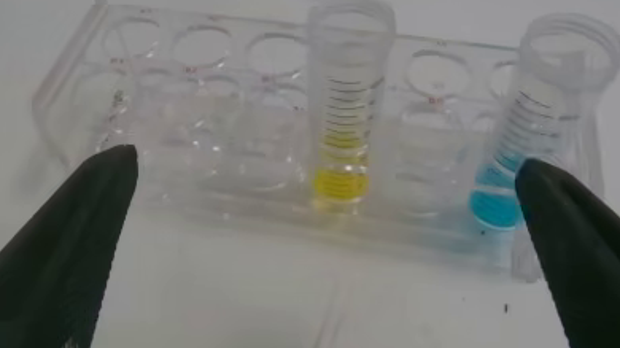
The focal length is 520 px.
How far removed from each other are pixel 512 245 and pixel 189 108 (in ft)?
0.624

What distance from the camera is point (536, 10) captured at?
37.0cm

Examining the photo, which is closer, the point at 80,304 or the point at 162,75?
the point at 80,304

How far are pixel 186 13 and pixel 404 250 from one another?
0.228 m

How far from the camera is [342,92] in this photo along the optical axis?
18.9cm

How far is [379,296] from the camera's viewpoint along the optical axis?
0.251 meters

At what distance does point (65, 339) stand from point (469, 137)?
0.213 metres

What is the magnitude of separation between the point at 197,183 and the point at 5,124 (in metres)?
0.132

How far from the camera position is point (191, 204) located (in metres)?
0.278

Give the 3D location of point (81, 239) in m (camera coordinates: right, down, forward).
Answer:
(-0.040, 0.012, 0.089)

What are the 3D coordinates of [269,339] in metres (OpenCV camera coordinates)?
(-0.019, 0.077, 0.238)

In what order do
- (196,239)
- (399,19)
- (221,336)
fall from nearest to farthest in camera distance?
(221,336), (196,239), (399,19)

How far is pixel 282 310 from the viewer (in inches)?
9.67

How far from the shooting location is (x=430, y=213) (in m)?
0.272

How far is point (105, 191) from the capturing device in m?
0.100

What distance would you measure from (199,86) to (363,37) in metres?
0.137

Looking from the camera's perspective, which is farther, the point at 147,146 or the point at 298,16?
the point at 298,16

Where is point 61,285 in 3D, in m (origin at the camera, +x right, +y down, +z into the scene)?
(-0.040, 0.018, 0.080)

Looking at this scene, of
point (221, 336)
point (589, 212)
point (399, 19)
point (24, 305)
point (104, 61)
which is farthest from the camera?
point (399, 19)

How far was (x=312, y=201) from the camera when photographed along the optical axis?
0.905 feet

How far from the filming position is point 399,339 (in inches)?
9.42

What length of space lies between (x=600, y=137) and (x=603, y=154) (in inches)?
0.50

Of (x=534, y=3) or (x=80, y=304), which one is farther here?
(x=534, y=3)
